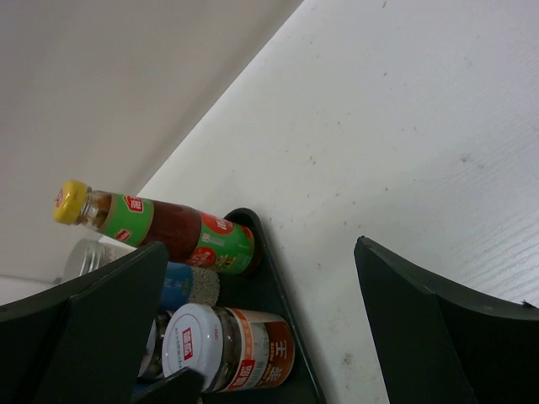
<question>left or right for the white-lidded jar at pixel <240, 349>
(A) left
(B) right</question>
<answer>A</answer>
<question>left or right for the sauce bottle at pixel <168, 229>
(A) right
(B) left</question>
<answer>B</answer>
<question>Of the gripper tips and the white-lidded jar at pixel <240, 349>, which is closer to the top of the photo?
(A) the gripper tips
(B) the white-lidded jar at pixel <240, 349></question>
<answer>A</answer>
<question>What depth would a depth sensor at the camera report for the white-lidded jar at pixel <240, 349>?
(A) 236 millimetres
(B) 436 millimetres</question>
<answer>A</answer>
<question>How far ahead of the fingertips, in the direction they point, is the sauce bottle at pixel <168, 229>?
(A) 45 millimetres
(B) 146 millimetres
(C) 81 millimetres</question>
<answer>C</answer>
